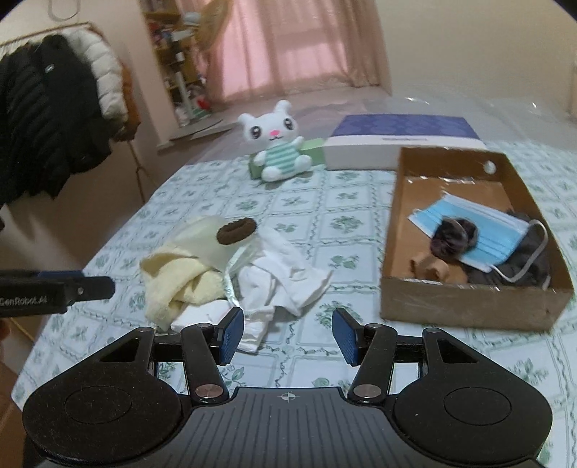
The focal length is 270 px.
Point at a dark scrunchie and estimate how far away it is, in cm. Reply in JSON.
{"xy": [235, 231], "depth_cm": 33.3}
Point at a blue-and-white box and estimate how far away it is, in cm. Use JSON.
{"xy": [365, 140], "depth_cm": 52.6}
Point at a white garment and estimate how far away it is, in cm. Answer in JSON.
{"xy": [111, 72], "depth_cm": 75.2}
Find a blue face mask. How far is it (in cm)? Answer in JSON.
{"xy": [501, 231], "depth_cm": 25.9}
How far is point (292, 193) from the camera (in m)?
0.54
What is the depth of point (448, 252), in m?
0.29
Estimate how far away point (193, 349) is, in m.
0.08
